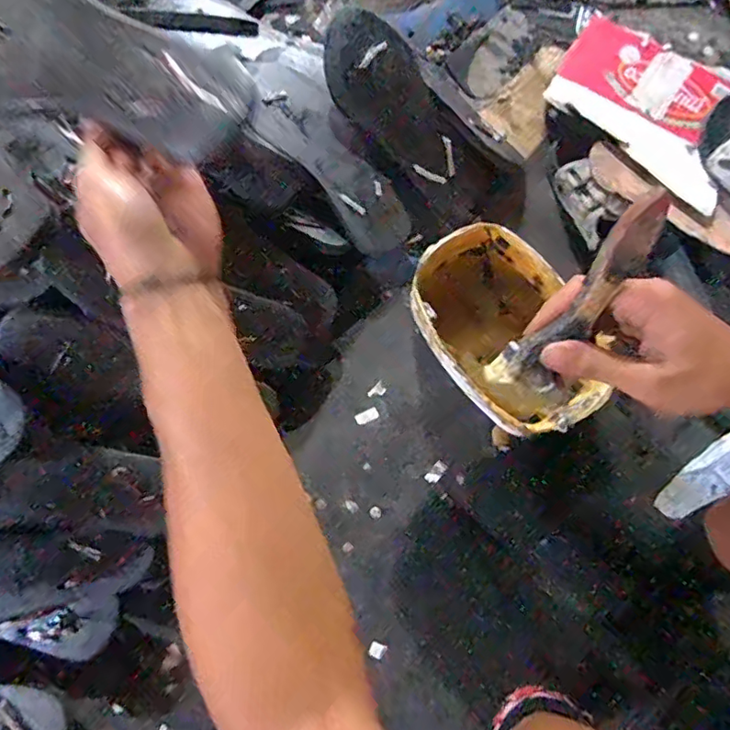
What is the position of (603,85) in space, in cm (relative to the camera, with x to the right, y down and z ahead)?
(28.7, -33.6, 63.1)

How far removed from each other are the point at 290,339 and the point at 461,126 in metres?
0.292

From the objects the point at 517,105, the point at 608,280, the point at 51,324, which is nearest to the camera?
the point at 608,280

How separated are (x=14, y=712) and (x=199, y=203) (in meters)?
0.457

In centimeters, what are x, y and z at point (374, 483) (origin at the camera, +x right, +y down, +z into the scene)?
(0.9, 12.0, 56.0)

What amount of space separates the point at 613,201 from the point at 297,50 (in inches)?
15.67

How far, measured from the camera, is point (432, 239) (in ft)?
1.935

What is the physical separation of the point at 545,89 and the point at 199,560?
0.632 meters

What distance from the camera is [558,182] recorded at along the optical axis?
577mm

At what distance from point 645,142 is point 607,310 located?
42.2 cm

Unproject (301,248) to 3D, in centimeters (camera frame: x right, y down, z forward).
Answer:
(-6.6, -12.1, 54.7)

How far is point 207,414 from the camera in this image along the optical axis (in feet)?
0.931

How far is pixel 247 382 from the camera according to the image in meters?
0.302

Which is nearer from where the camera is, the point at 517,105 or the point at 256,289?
the point at 256,289

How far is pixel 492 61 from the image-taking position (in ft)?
2.111

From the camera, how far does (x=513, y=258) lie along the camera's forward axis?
524mm

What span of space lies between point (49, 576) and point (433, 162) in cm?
54.1

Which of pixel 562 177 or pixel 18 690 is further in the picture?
pixel 562 177

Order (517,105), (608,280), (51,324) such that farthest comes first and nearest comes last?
(517,105) > (51,324) > (608,280)

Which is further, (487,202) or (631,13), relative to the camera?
(631,13)

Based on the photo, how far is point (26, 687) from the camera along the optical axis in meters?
0.475

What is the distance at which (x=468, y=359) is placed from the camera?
0.536 m

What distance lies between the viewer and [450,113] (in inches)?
22.07
